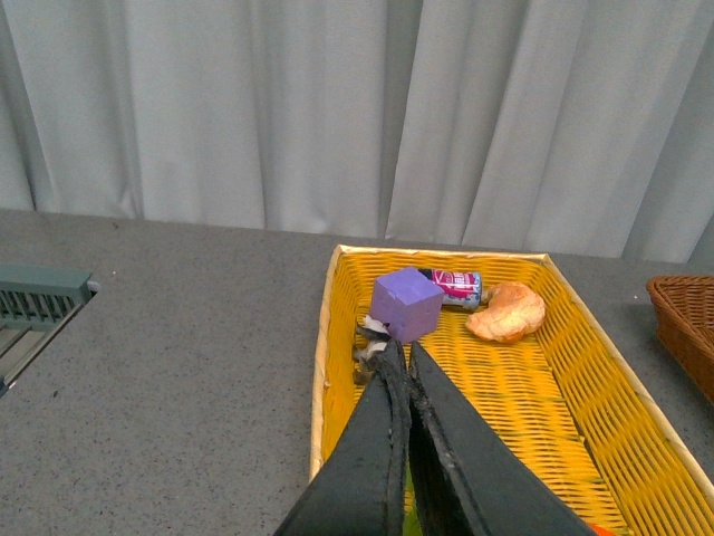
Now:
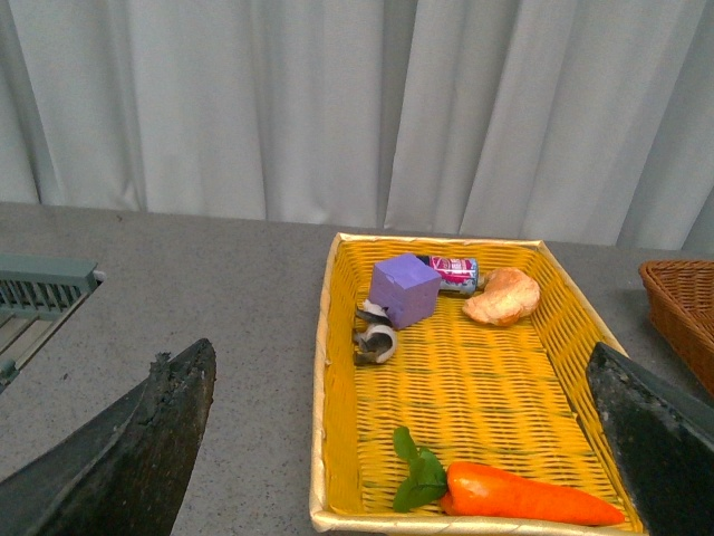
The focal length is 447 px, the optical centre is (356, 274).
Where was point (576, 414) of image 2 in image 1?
[583, 438]
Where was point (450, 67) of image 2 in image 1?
[454, 76]
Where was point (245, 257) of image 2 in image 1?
[244, 268]
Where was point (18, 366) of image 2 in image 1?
[7, 382]
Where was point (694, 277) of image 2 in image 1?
[703, 293]
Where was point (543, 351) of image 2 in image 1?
[549, 369]
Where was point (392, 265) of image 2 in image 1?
[393, 279]
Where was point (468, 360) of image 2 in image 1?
[471, 378]
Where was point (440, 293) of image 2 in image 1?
[442, 307]
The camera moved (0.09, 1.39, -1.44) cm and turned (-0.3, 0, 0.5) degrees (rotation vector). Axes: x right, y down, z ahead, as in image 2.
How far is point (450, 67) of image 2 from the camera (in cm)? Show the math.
Match in image 1: (454, 76)
Lens distortion: small
Without the rotation = (454, 76) rotated by (0.3, 0, -0.5) degrees = (452, 72)
Shift in y = 72 - 67 = 5 px, too small to triangulate
Depth by eye ≈ 60.7 cm
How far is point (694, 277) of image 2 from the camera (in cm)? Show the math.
Match in image 1: (703, 293)
Lens distortion: small
Without the rotation = (703, 293) rotated by (0.3, 0, -0.5) degrees = (703, 288)
Shift in y = 288 - 277 = 11 px
Pixels from centre = 288 - 274 = 14 px
Depth = (focal length * move down - pixels from centre * move ahead) / shift = (447 * 1.39 - 14 * (-1.44)) / 11 = (621.33 - (-20.16)) / 11 = 641.49 / 11 = 58.3 cm
